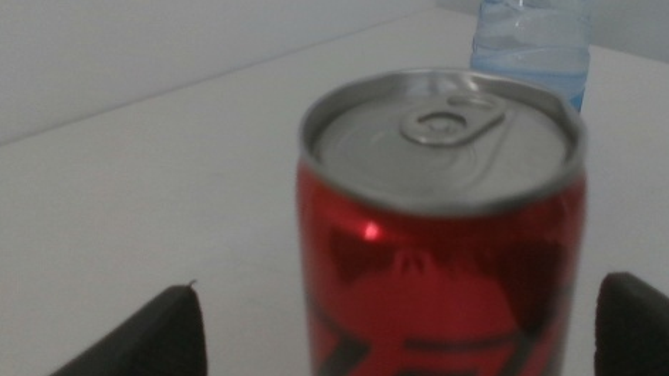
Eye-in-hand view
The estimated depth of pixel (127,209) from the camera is 14 inches.
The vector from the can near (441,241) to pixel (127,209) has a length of 9 inches.
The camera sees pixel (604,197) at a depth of 14 inches.
